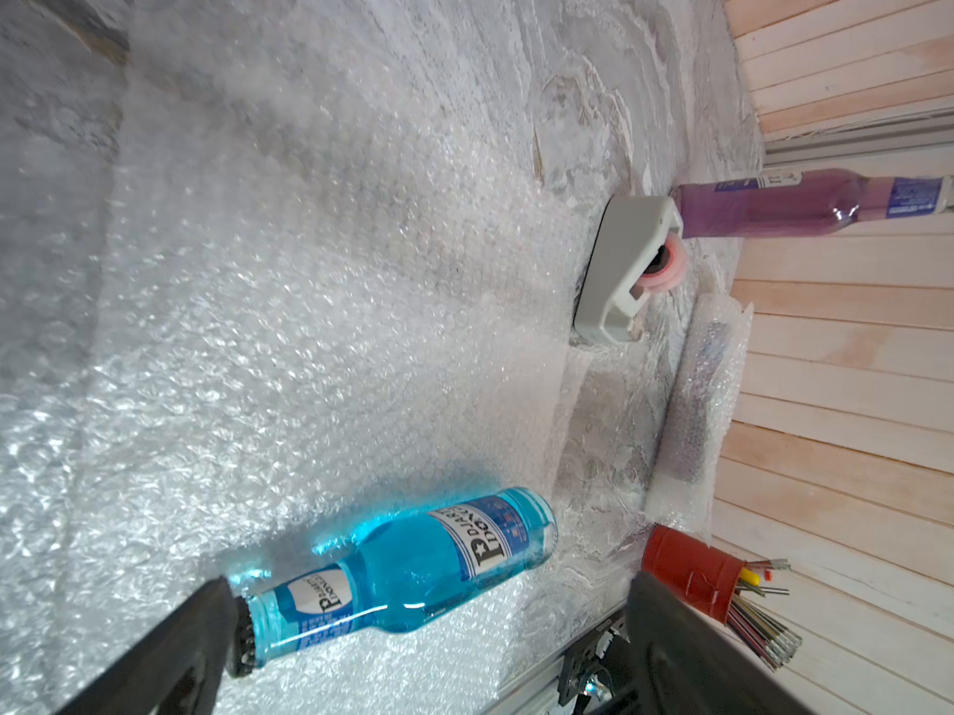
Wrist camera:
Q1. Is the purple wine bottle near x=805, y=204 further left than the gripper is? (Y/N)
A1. N

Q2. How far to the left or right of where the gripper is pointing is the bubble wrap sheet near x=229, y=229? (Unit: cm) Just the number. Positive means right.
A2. -7.9

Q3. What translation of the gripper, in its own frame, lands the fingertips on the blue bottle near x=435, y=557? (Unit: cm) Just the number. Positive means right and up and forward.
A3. [0.4, -9.3, 8.5]

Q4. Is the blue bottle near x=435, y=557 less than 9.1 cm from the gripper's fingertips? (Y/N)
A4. N

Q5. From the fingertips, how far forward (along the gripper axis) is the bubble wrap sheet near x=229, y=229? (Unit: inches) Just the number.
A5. 4.0

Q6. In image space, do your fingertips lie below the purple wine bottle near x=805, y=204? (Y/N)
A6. Y

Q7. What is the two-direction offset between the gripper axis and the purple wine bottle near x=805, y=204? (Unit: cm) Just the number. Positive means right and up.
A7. [32.6, 4.9]

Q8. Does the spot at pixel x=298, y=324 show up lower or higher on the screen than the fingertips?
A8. higher

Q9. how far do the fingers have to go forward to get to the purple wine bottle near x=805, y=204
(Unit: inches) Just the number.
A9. 12.0

